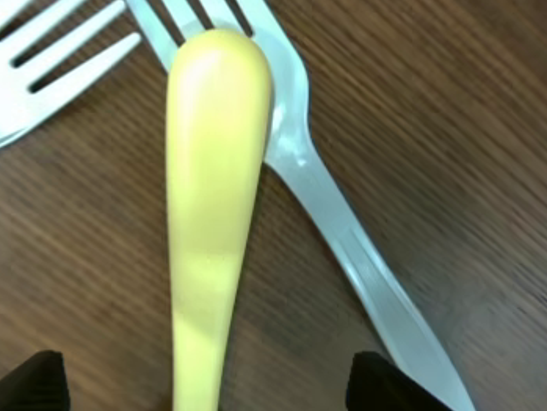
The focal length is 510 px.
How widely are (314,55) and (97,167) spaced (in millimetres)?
58

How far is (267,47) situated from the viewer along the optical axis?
11.5 cm

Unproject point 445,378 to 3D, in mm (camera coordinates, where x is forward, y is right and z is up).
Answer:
(156, 50, -50)

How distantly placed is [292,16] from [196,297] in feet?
0.233

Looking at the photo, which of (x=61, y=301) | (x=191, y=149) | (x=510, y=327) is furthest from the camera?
(x=510, y=327)

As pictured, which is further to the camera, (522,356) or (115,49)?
(522,356)

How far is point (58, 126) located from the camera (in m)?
0.114

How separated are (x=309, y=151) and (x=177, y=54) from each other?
0.128 feet

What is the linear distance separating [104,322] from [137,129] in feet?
0.171

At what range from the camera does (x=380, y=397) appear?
3.24 inches

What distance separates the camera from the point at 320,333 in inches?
5.69

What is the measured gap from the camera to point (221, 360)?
0.447 feet

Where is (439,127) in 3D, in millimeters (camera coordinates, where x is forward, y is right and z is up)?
(134, 41, 20)

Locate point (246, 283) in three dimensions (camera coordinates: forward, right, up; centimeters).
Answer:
(13.6, -0.7, -2.1)

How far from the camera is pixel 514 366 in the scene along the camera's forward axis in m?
0.162

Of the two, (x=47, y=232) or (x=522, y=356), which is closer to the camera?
(x=47, y=232)

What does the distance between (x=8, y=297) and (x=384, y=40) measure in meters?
0.113

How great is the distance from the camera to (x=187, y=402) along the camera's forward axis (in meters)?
0.137

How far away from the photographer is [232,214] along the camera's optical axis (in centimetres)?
11.6

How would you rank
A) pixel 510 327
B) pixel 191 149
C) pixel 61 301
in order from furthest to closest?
pixel 510 327
pixel 61 301
pixel 191 149

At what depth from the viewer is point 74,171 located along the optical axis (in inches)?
4.65

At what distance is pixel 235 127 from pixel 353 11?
0.138 feet

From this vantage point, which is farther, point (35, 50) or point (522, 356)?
point (522, 356)
